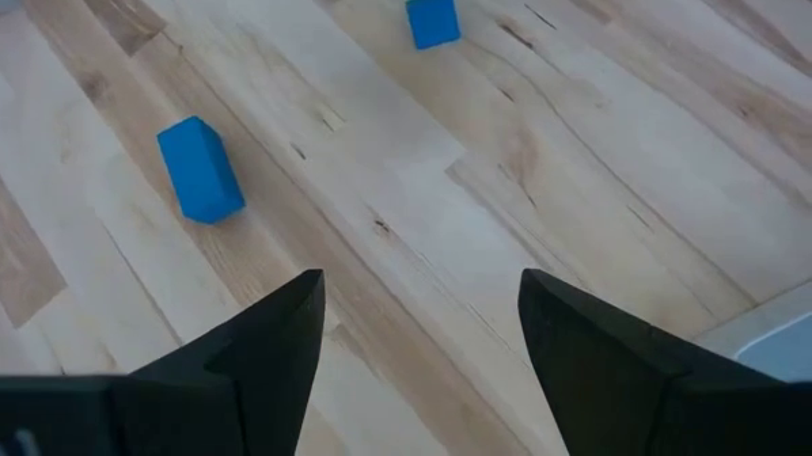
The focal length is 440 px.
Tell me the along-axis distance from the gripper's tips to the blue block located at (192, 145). 18.0 cm
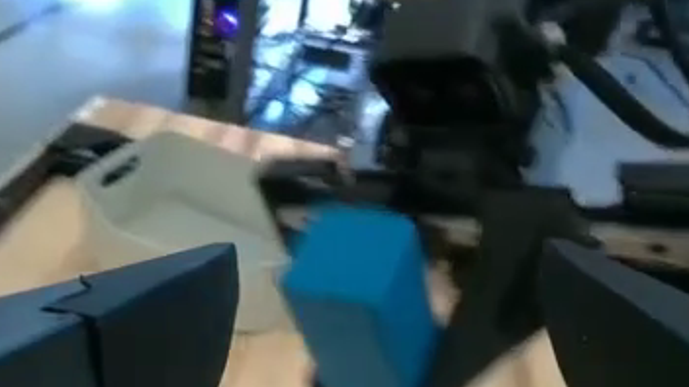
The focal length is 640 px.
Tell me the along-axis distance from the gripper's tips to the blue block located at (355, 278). 5.0 cm
